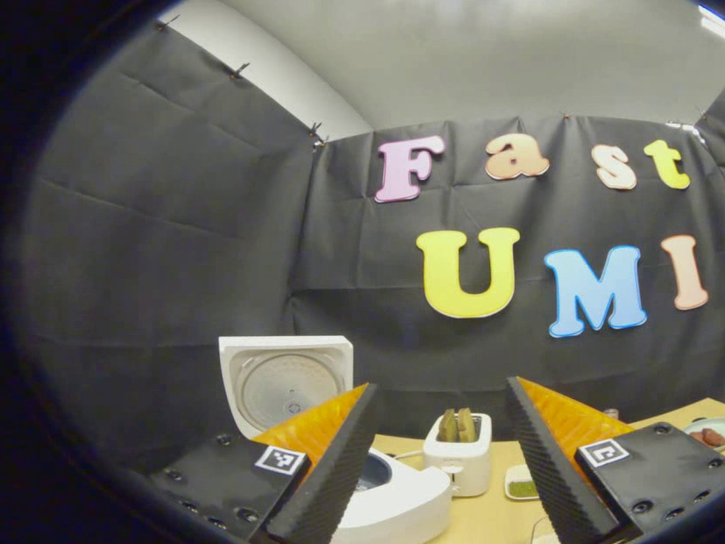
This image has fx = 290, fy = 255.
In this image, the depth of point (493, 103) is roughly 217.7 cm.
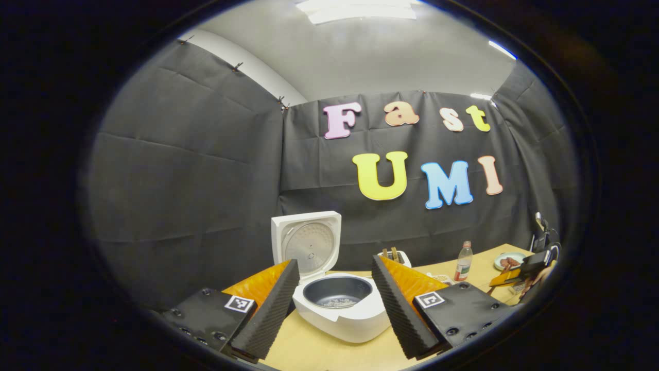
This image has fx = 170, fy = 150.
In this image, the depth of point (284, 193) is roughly 111.6 cm.
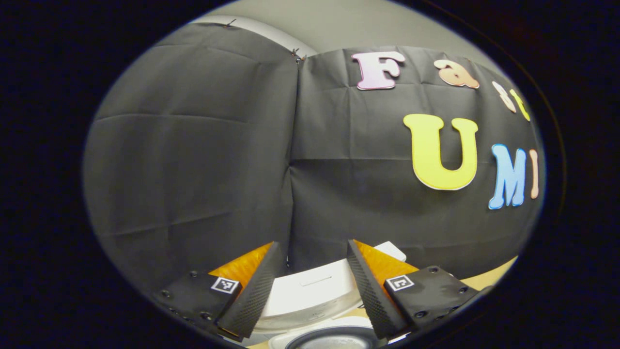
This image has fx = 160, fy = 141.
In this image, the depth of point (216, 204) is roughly 47.6 cm.
